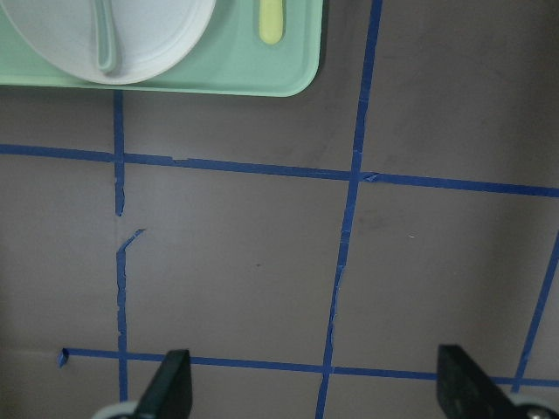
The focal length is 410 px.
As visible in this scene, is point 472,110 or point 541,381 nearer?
point 472,110

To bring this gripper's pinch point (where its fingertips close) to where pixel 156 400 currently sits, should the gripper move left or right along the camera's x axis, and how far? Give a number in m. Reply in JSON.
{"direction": "left", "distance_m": 0.047}

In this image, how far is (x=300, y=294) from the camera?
0.465 meters

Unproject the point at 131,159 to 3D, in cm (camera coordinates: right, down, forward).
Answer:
(-15.4, -5.3, 41.9)

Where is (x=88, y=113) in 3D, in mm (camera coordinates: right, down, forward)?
(-192, -97, 406)

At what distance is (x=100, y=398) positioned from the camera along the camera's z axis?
0.504 m

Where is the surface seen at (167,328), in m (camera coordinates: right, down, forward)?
(-0.133, 0.138, 0.476)

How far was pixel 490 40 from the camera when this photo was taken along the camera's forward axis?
15.32 inches

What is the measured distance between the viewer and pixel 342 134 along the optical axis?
41.4 centimetres

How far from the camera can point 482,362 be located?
1.621ft

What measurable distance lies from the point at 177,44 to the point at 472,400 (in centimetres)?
36.7

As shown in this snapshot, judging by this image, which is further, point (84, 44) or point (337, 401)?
point (337, 401)

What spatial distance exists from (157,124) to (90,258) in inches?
6.70

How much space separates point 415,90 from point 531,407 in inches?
13.79

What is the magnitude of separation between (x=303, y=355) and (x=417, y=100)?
1.038 feet

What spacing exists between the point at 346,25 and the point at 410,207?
0.643ft

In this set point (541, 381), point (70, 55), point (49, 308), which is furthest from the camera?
point (541, 381)

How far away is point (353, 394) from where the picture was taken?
506mm

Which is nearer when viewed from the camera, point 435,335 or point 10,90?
point 10,90

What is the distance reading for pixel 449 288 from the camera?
0.465 metres

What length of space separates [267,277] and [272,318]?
2.08 inches

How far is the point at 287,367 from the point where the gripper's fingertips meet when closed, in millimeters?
358

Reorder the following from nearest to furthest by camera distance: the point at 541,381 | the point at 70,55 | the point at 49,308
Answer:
the point at 70,55 < the point at 49,308 < the point at 541,381

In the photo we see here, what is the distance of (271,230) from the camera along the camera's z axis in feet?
1.452

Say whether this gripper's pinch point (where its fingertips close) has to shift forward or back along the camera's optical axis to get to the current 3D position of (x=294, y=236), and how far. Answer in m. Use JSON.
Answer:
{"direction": "forward", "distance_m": 0.284}

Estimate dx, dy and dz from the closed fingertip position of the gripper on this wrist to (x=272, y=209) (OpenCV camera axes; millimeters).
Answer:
(-20, -60, 275)

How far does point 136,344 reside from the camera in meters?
0.482
